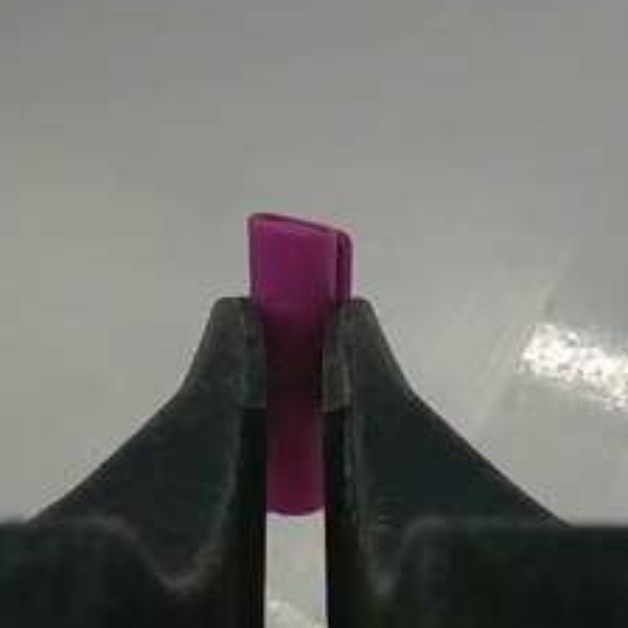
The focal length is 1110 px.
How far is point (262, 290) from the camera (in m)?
0.144
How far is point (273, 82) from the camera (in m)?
0.506
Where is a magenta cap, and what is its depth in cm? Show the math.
Location: (298, 259)
Edges: (299, 220), (299, 514)
Size in the image = 514 - 220 = 294 px
Actual size ≈ 3.6 cm
Depth = focal length · actual size / size in the image = 1110 · 3.6 / 294 = 13.6 cm
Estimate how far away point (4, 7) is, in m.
0.640
